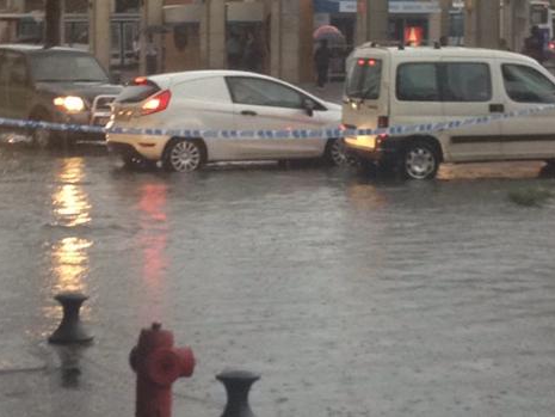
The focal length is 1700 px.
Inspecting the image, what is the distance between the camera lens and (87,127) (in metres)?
25.0

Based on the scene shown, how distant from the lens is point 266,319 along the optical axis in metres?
11.4

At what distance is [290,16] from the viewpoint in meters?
57.3

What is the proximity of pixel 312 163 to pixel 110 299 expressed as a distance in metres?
12.4

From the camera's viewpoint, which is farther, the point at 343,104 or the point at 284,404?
the point at 343,104

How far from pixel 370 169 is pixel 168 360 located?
16211 mm

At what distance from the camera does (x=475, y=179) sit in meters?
22.4

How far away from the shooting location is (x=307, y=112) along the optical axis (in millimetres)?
24105

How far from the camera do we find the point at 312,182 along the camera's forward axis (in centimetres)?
2184

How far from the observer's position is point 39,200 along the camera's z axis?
63.5 feet

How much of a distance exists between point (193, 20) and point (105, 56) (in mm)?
3890

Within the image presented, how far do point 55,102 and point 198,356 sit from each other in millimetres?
18690

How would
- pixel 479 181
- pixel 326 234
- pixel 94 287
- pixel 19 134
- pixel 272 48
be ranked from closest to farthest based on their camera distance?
pixel 94 287 → pixel 326 234 → pixel 479 181 → pixel 19 134 → pixel 272 48

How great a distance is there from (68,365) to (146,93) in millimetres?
14200

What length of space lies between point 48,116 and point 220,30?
32476 millimetres

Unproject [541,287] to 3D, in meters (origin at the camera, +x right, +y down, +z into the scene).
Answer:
(2.00, 0.60, 12.93)

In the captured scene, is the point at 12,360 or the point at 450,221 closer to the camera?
the point at 12,360

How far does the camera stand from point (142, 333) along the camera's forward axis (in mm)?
7487

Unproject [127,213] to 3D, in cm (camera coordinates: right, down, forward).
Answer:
(-159, 5, 1794)

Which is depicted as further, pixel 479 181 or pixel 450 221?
pixel 479 181

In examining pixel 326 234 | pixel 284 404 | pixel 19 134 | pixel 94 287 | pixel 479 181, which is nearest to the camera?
pixel 284 404

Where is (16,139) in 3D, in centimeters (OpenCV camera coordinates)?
(-468, -124, 3038)

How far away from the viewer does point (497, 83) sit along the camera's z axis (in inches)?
878
